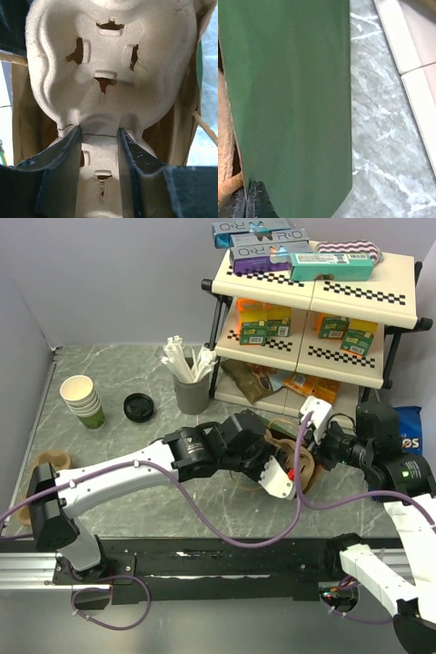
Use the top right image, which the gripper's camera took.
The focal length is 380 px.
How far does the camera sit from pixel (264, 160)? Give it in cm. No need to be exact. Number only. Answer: 15
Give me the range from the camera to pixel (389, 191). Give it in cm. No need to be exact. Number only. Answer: 46
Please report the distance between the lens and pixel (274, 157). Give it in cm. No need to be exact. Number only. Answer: 17
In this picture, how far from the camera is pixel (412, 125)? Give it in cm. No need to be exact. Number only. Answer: 49
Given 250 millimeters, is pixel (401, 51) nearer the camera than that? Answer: no
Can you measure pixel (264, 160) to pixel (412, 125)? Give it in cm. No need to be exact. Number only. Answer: 36
